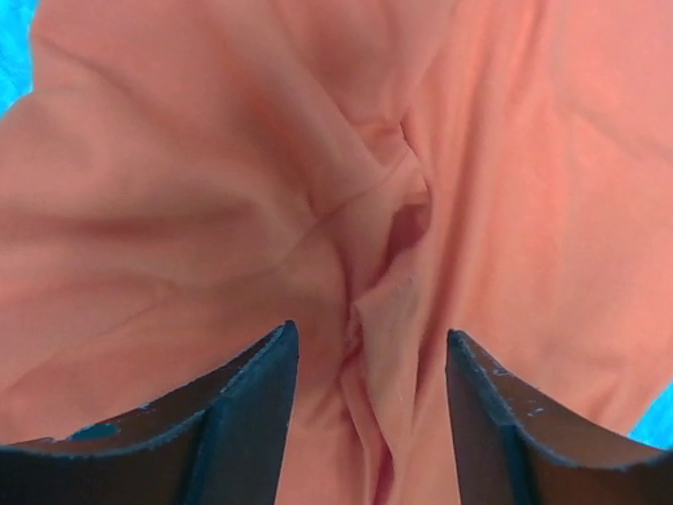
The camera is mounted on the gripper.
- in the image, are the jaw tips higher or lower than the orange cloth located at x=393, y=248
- lower
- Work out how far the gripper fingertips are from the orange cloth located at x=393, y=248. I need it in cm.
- roughly 4.9 cm
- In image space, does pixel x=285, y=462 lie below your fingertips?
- yes
